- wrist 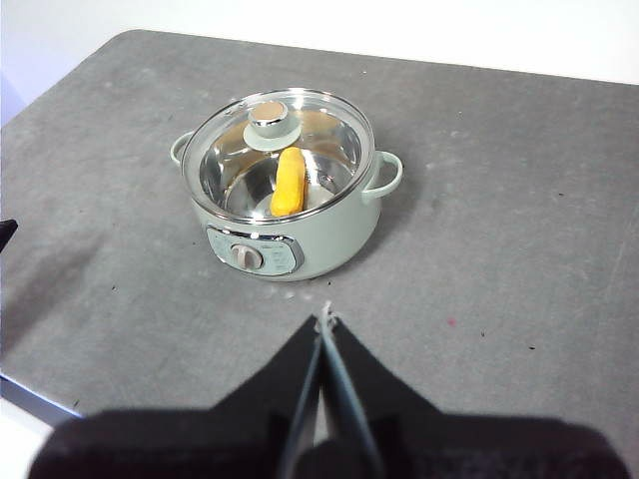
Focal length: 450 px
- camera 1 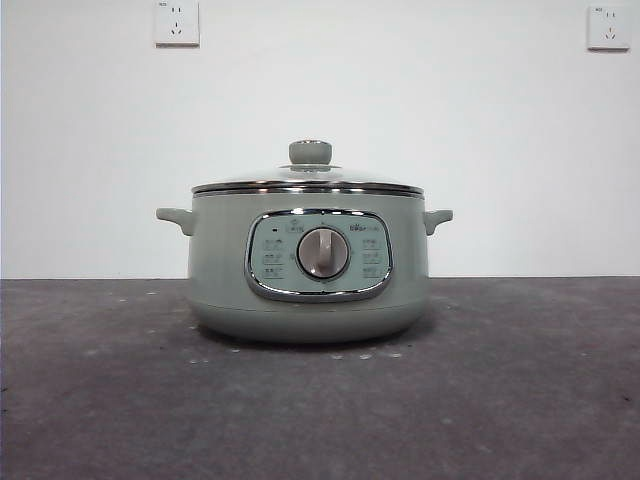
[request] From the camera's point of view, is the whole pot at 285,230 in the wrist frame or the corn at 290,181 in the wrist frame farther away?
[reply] The corn.
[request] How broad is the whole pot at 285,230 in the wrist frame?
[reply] 22.7 cm.
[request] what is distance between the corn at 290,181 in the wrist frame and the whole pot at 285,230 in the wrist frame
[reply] 12.0 cm.
